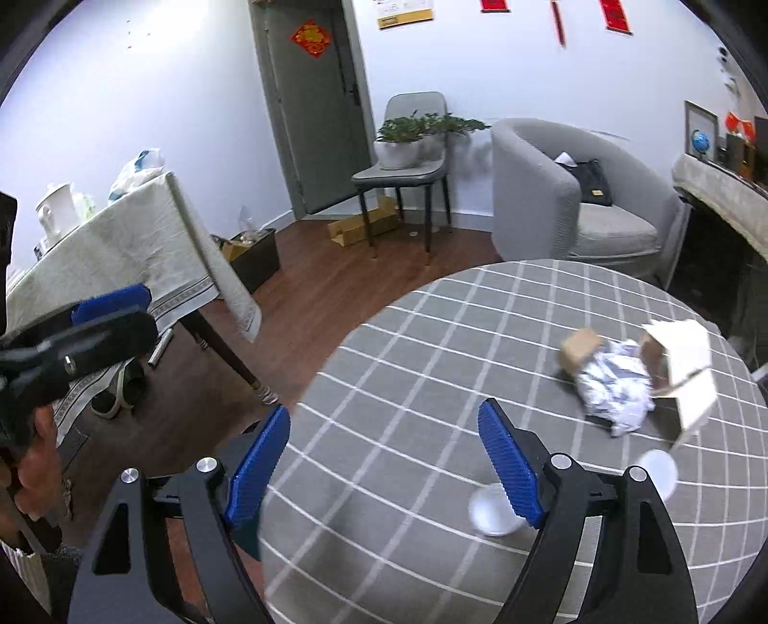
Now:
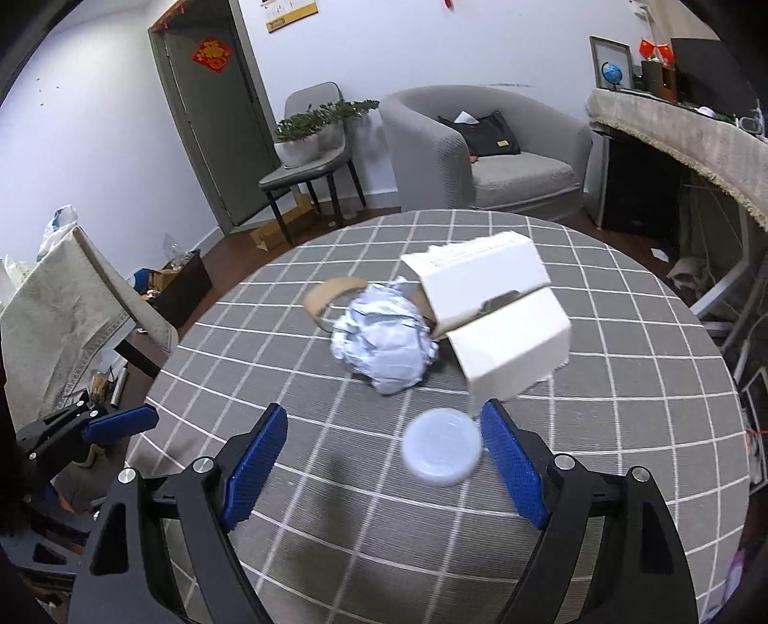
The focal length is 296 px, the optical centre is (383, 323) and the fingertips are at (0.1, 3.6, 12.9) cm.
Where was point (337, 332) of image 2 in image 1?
[593, 380]
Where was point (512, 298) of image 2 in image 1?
[697, 373]
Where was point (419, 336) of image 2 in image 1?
[647, 392]
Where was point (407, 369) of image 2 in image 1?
[635, 417]
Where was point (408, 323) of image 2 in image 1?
[644, 382]
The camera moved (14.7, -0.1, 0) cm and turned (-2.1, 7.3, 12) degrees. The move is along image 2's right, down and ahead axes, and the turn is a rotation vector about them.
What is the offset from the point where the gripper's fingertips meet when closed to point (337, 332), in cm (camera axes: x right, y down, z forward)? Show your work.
Same point in image 1: (593, 380)
Lens distortion: too large to triangulate
Estimated depth ≈ 17.3 cm
Right of the camera = (x − centre x) × depth ÷ focal length = (337 − 383) × 17.3 ÷ 296 = -2.7 cm
Down from the camera = (y − centre y) × depth ÷ focal length = (332 − 323) × 17.3 ÷ 296 = 0.5 cm
From the fingertips = (right, down, depth) − fingertips = (-2.7, 0.5, 17.3) − (0.1, 3.6, 12.9) = (-2.8, -3.1, 4.4) cm
If I closed now, would that point be between the fingertips? no
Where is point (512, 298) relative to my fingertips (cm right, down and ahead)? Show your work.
Same point in image 1: (697, 373)
Lens distortion: too large to triangulate
Estimated depth ≈ 14.8 cm
Right of the camera ≈ 6.9 cm
Down from the camera ≈ -1.4 cm
From the fingertips = (right, down, depth) − fingertips = (6.9, -1.4, 14.8) − (0.1, 3.6, 12.9) = (6.8, -5.0, 1.9) cm
If I closed now, would that point be between the fingertips? no
